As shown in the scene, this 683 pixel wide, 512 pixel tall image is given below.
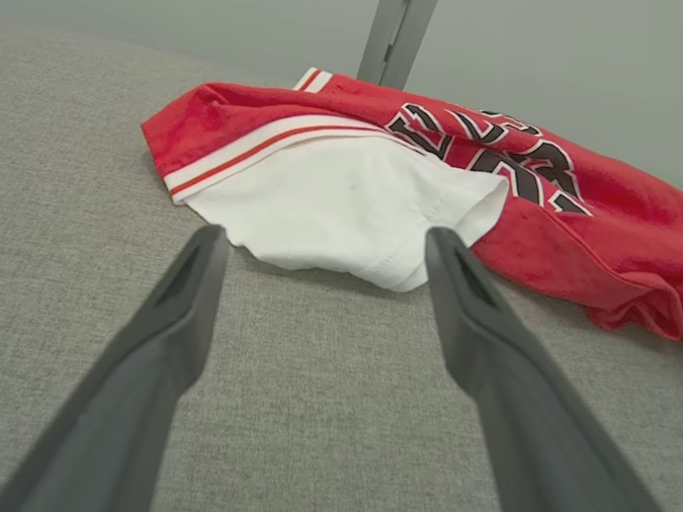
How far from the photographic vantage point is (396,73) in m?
0.732

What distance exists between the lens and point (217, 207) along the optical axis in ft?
0.817

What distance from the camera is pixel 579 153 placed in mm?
335

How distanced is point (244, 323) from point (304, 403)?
0.042 meters

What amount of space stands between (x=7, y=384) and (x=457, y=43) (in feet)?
2.334

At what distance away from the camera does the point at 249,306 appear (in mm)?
217

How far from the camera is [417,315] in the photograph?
24.2 cm

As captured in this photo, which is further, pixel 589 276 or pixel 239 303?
pixel 589 276

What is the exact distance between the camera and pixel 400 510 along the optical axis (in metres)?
0.179

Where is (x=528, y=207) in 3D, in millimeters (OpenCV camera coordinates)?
(98, -26, 262)

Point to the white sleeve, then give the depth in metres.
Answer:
(351,206), 0.243 metres

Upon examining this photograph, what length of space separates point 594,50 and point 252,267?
729mm

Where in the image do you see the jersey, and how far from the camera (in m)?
(574, 243), 0.250 m

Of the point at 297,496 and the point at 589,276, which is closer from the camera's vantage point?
the point at 297,496

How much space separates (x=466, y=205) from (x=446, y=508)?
0.431 feet

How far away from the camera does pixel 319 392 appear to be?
19.9 cm

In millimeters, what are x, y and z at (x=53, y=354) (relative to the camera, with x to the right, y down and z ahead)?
(-106, 37, 177)

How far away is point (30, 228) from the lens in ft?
0.698
